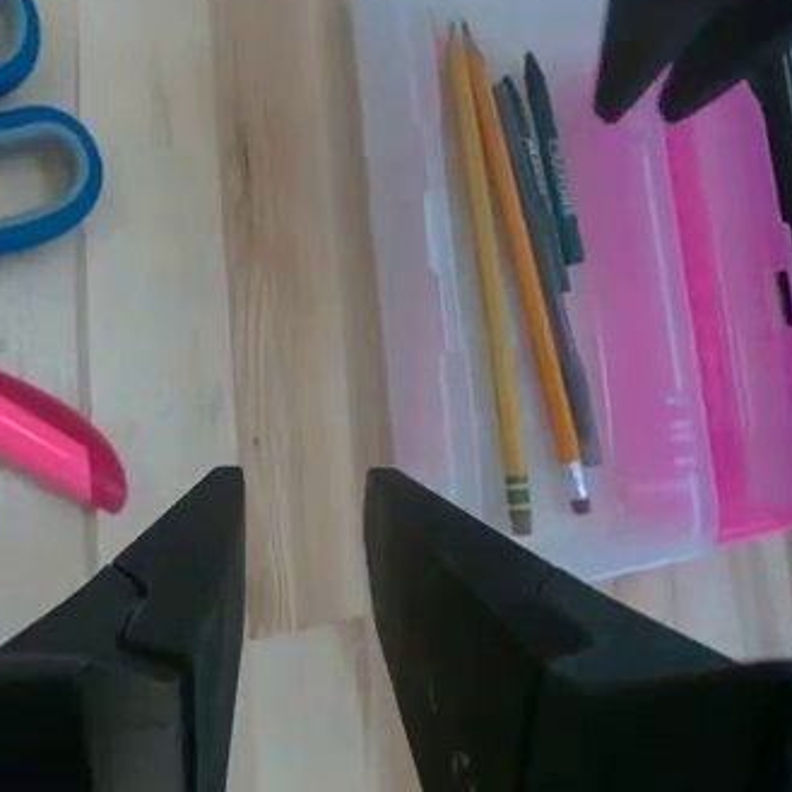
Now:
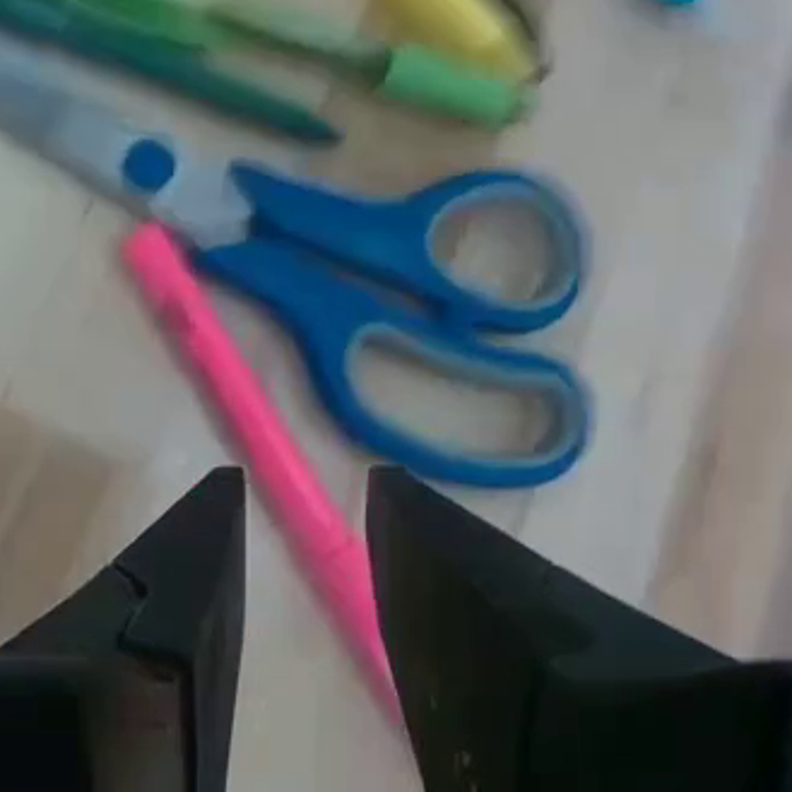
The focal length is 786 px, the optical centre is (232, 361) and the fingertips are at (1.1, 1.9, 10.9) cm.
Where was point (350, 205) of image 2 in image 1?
out of view
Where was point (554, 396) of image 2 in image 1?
[59, 140]
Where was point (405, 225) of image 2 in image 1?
out of view
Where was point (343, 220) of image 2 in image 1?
out of view
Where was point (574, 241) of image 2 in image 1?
out of view
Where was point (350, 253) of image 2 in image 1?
out of view
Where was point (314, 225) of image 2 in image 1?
out of view
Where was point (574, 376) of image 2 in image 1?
[68, 114]
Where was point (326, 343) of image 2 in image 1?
out of view
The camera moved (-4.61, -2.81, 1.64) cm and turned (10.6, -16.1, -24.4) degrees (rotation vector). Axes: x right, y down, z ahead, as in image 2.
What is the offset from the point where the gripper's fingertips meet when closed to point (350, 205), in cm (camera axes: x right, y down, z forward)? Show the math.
Same point in image 1: out of view, so can't triangulate
Depth by eye ~ 16.8 cm
Right of the camera = (x - centre x) * depth / focal length = (350 - 232) * 16.8 / 786 = 2.5 cm
Down from the camera = (y - centre y) * depth / focal length = (205 - 361) * 16.8 / 786 = -3.3 cm
From the fingertips = (right, down, depth) - fingertips = (2.5, -3.3, 16.8) - (1.1, 1.9, 10.9) = (1.4, -5.2, 5.9) cm
If I closed now, would that point be between the fingertips? no
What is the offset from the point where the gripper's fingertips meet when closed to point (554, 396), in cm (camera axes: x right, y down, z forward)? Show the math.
Same point in image 1: (59, 140)
Lens distortion: small
Corrected for the turn = (59, 140) rotated by (-10.6, 16.1, 24.4) degrees = (351, 285)
Parallax in x = 351 - 554 = -203 px
Pixels from centre = 351 - 232 = 119 px
Depth = (focal length * move right - pixels from centre * move ahead) / parallax = (786 * (-4.61) - 119 * 1.64) / (-203) = (-3623.46 - 195.16) / (-203) = -3818.62 / (-203) = 18.8 cm
Right of the camera = (x - centre x) * depth / focal length = (554 - 232) * 18.8 / 786 = 7.7 cm
Down from the camera = (y - centre y) * depth / focal length = (396 - 361) * 18.8 / 786 = 0.8 cm
From the fingertips = (right, down, depth) - fingertips = (7.7, 0.8, 18.8) - (1.1, 1.9, 10.9) = (6.6, -1.1, 7.9) cm
If I closed now, would that point be between the fingertips? no
